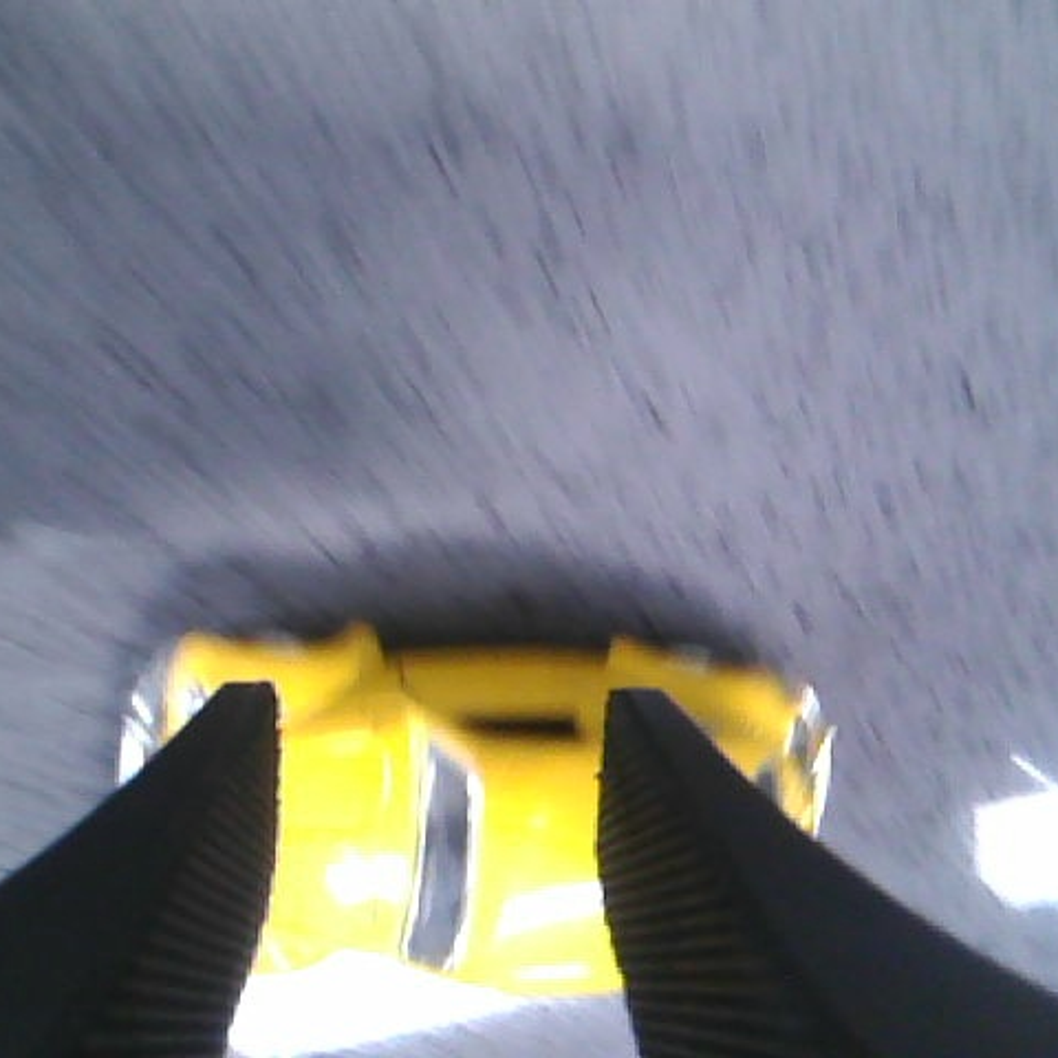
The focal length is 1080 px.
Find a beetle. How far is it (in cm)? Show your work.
Position in the image: (494, 818)
Endpoints: (464, 983), (481, 649)
Apparent size = √((481 - 464)² + (983 - 649)²) = 334 px
True size ≈ 5.2 cm
Distance from the camera = focal length × true size / apparent size = 1080 × 5.2 / 334 = 16.8 cm
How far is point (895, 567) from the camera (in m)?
0.207
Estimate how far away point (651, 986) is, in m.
0.080
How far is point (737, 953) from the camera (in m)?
0.070
